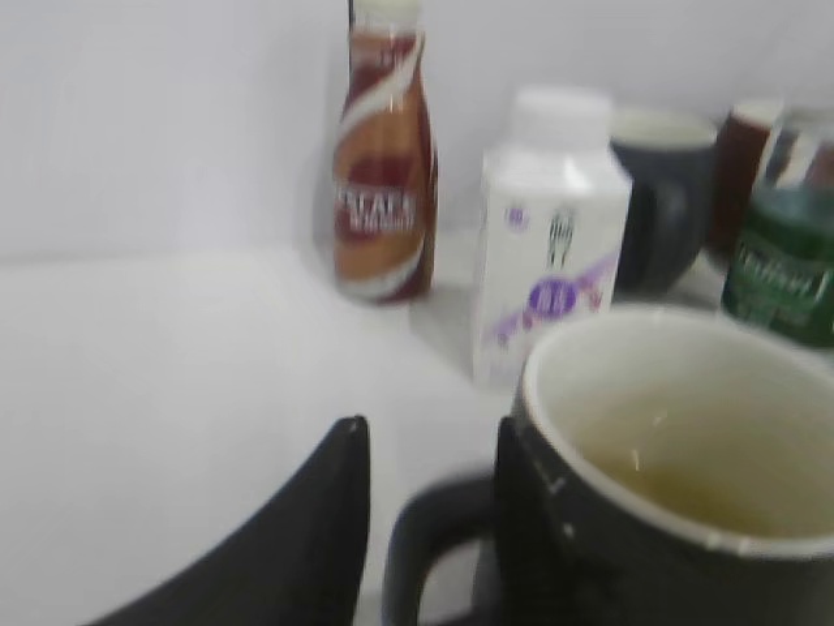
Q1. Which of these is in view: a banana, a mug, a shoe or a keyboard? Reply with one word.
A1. Mug

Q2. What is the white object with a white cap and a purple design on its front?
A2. A white carton-style bottle

Q3. Depth to the cup @ (614,573), please. Say it as you would aloud.
A3. seven centimetres

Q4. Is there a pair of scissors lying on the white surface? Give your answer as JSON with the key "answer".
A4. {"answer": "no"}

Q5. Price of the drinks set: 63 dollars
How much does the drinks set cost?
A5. The drinks set costs 63 dollars.

